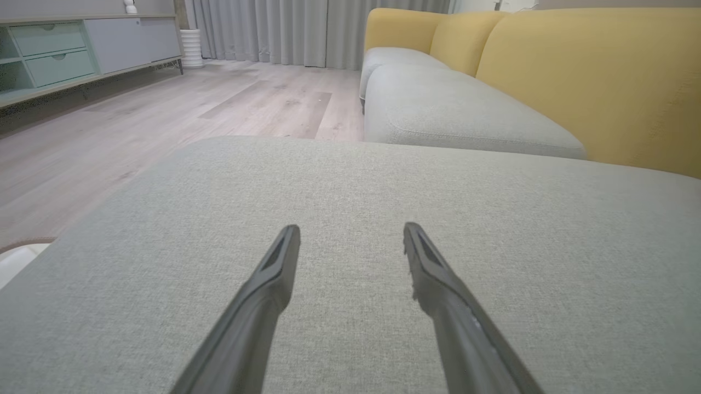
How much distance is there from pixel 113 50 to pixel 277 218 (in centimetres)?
245.2

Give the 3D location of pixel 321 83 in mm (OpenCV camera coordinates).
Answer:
(-287, -1267, 2678)

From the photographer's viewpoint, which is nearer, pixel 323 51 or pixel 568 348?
pixel 568 348

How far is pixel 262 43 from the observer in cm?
342.7

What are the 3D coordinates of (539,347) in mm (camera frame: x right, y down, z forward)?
(135, 99, 185)

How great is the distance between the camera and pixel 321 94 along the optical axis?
2.29m

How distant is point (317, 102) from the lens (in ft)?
6.80

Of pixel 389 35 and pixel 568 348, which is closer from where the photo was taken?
pixel 568 348

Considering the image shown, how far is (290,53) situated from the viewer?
3.49m

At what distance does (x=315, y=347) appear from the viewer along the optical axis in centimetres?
17.9

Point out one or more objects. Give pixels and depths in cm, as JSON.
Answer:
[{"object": "low cabinet", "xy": [71, 50], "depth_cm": 148.1}]

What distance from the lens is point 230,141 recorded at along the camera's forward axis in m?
0.45

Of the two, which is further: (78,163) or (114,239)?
(78,163)

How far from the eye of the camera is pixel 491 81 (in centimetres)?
132.9

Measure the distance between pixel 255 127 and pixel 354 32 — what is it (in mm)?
2606

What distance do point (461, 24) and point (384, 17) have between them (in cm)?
102.4

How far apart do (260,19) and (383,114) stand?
3.47 m

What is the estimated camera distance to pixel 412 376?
16.9 centimetres
